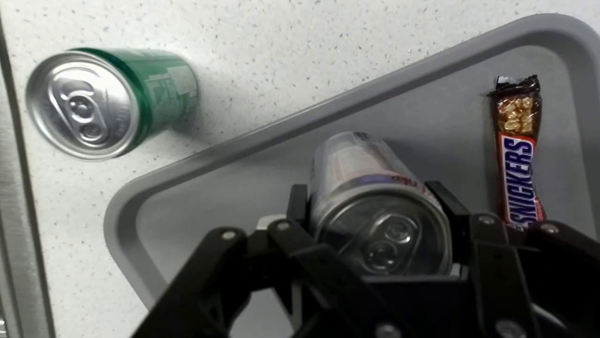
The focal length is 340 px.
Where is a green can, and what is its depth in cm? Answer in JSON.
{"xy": [164, 89], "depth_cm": 19.6}
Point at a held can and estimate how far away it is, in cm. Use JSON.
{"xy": [361, 165], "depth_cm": 15.7}
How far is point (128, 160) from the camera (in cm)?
28.3
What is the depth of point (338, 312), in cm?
7.5
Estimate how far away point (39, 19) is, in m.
0.249
